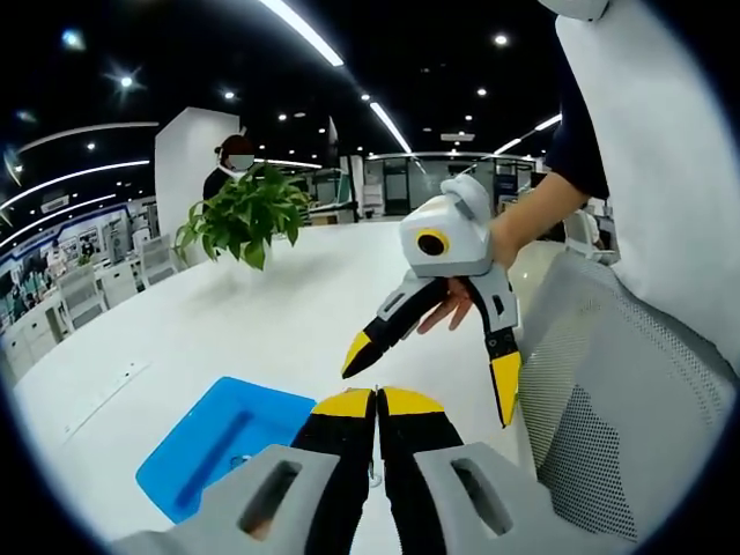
Verify: the surface at (325,183) has smaller depth from the camera than the surface at (416,273). (Y/N)

N

Which has the larger distance to the camera, the surface at (230,272) or the surface at (522,416)?

the surface at (230,272)

Depth estimate for the surface at (310,174), please. Give it in centimetres. Round it. Write numbers in words.

five hundred eleven centimetres

Which is nearer to the camera, would you say: the surface at (505,161) or the surface at (544,192)?

the surface at (544,192)

Can you estimate how far the surface at (416,273) is from the surface at (310,174), in centimetres? Round it. Write numbers in words.

five hundred sixty-four centimetres

